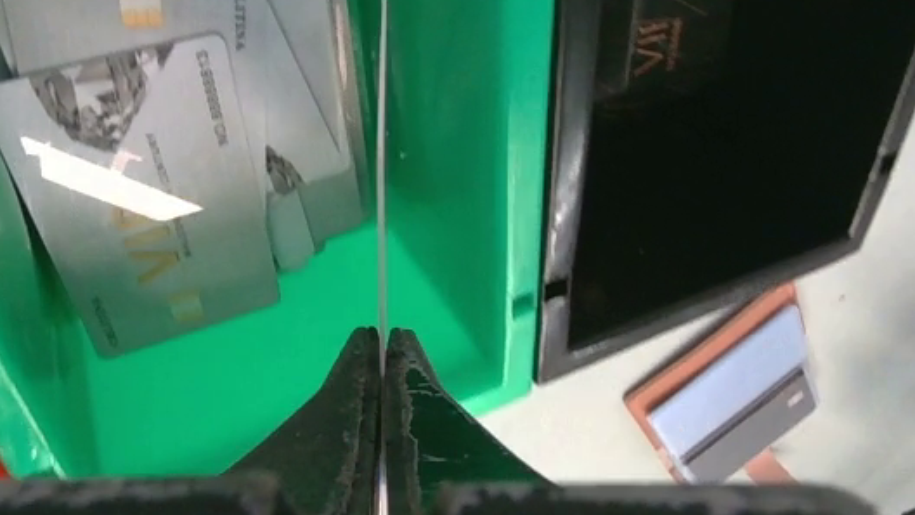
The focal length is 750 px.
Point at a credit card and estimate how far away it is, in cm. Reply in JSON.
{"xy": [120, 129], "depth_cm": 17.3}
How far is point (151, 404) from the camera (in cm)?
19.7
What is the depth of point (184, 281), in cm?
20.7
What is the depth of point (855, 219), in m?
0.220
